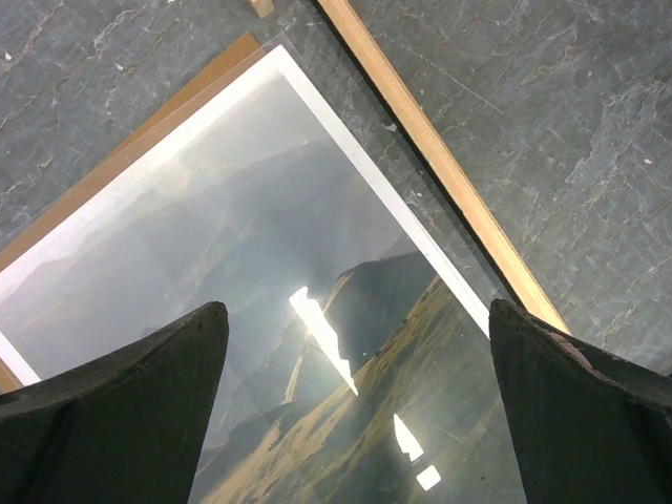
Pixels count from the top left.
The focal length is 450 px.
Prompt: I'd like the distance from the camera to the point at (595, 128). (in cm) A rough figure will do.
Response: 31 cm

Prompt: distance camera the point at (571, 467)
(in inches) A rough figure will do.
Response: 3 in

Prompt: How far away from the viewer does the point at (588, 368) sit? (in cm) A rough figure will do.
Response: 9 cm

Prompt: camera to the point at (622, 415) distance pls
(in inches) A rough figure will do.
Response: 3 in

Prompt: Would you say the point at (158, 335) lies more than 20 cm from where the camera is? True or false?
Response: false

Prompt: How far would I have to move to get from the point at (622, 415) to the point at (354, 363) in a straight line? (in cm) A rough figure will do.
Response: 26 cm

